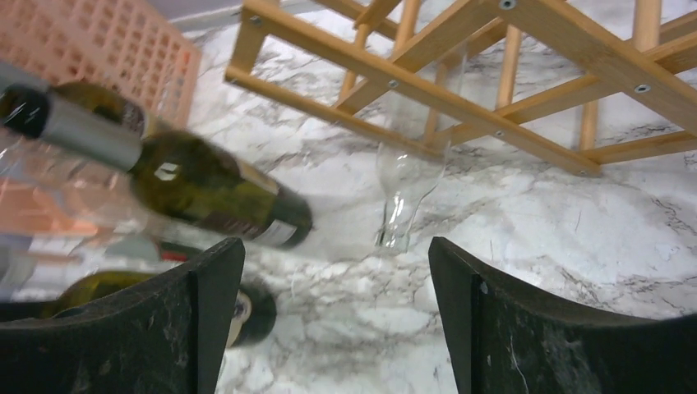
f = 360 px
In the camera's image, would moving the bottle at <195, 184> straight to the left head it toward the marble at <591, 237>?
No.

One statement says the marble at <591, 237> is right of the image centre; another says it is left. Which should be accepted, the second or the first?
The first.

Splitting the image down the middle and listing items per half, on which half's list, left or right, does the bottle at <195, 184> appear?
Left.

